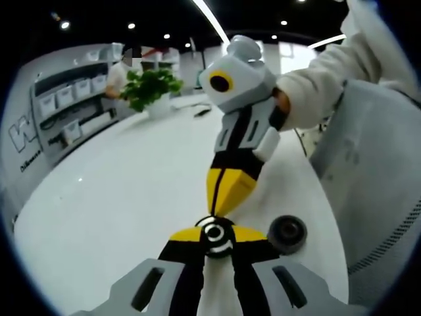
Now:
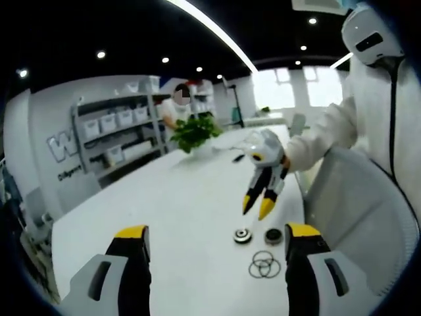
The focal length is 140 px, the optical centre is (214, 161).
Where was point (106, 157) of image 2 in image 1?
[64, 136]
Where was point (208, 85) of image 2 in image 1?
[175, 54]
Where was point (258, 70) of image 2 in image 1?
[230, 40]
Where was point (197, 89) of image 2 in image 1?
[162, 57]
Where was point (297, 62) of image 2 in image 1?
[274, 37]
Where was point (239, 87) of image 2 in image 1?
[208, 56]
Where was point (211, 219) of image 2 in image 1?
[155, 199]
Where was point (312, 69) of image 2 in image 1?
[289, 45]
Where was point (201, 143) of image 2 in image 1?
[157, 98]
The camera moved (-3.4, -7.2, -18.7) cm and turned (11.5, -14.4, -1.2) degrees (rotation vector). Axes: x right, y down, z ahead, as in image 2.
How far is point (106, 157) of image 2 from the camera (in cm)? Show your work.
In image 1: (64, 136)
Lens distortion: too large to triangulate
Depth by eye ≈ 182.7 cm
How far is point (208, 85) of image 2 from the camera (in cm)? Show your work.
In image 1: (175, 54)
Lens distortion: too large to triangulate
Depth by eye ≈ 441.8 cm
